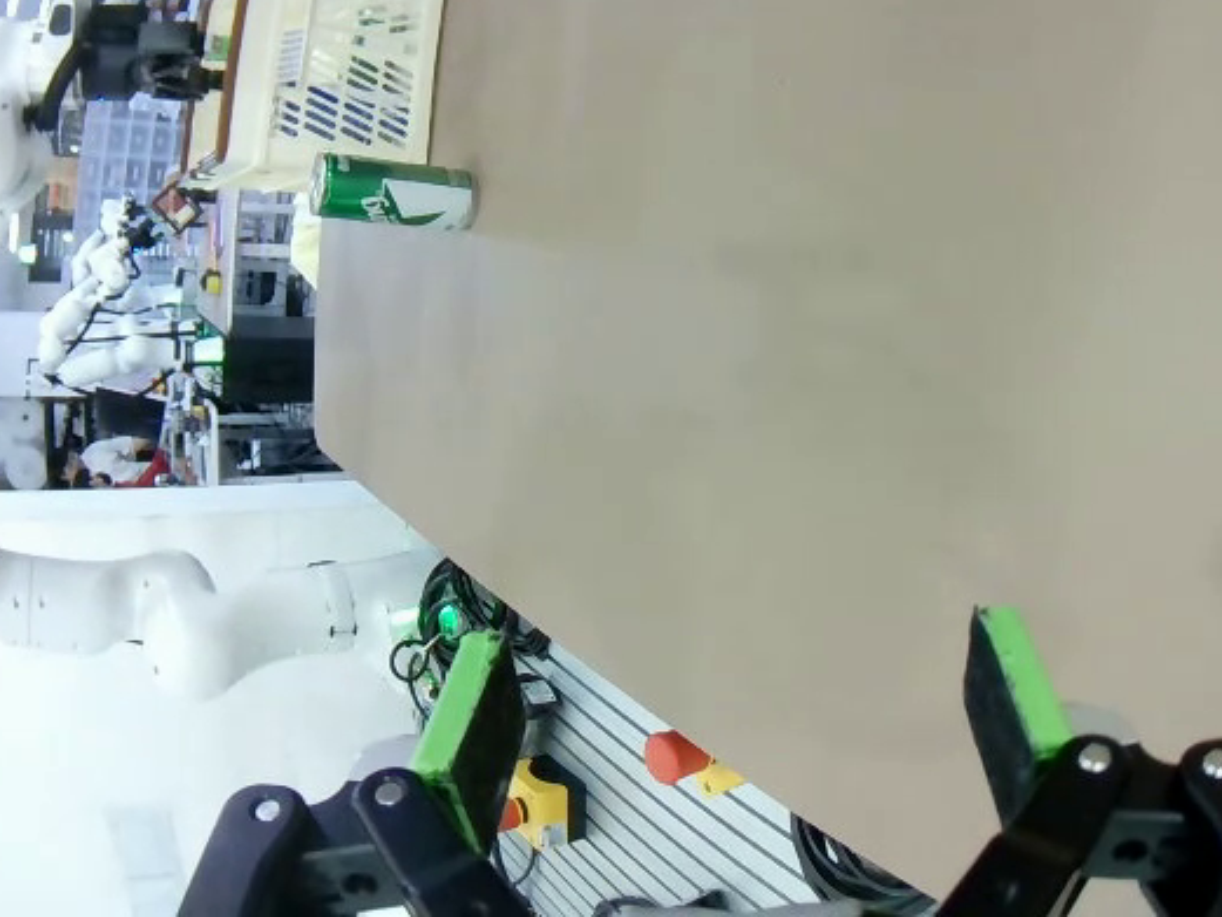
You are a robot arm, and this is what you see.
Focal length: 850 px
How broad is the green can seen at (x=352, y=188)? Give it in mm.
I'd put it at 44 mm.

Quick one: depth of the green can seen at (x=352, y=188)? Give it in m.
I'd say 0.585 m.

